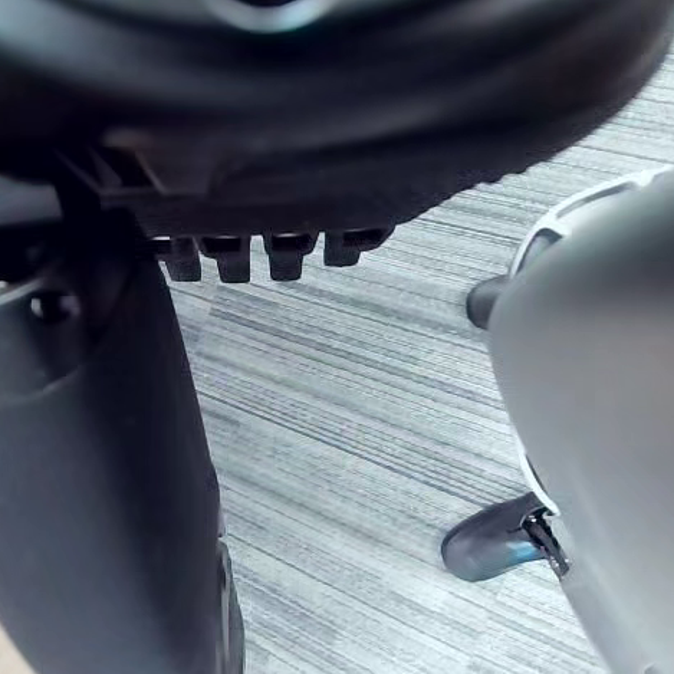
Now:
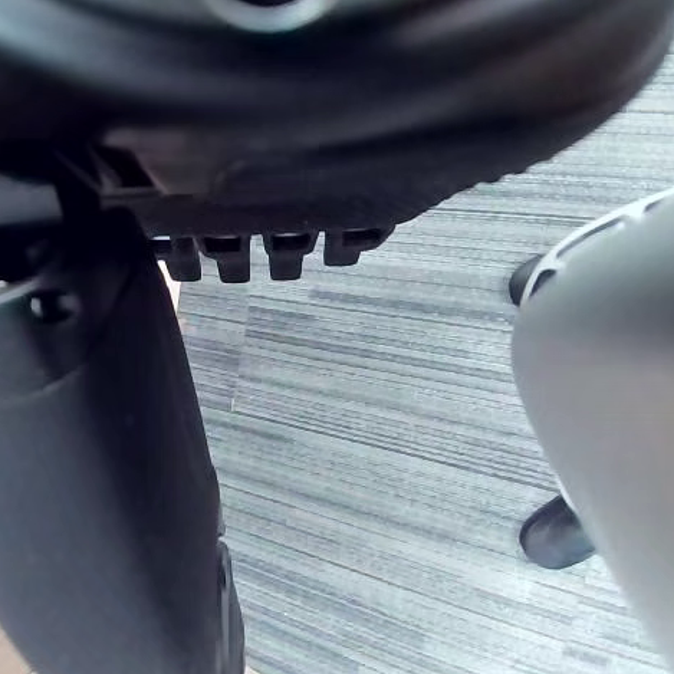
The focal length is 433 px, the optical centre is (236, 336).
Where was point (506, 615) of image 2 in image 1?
[418, 622]
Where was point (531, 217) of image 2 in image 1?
[497, 238]
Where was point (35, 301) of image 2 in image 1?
on the gripper
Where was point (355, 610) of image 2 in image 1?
[274, 599]
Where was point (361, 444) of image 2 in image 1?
[304, 436]
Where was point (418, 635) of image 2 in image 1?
[331, 632]
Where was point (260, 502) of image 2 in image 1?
hidden
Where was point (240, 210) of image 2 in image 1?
on the gripper
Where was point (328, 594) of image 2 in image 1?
[250, 580]
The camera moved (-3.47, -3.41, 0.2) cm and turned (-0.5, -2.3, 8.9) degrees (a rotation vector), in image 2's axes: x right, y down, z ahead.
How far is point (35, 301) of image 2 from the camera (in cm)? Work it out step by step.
Match in image 1: it moves with the camera, so can't triangulate
Depth ≈ 5.0 cm
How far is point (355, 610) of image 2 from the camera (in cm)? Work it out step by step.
Match in image 1: (274, 599)
Lens distortion: small
With the camera's turn undone = (274, 599) rotated by (0.5, 2.3, -8.9) degrees = (331, 585)
Shift in y = 585 - 610 = -25 px
Pixels from centre = 585 - 336 = 249 px
Depth = (focal length * move down - pixels from centre * move ahead) / shift = (433 * (-3.41) - 249 * 0.2) / (-25) = (-1476.53 - 49.8) / (-25) = -1526.33 / (-25) = 61.1 cm
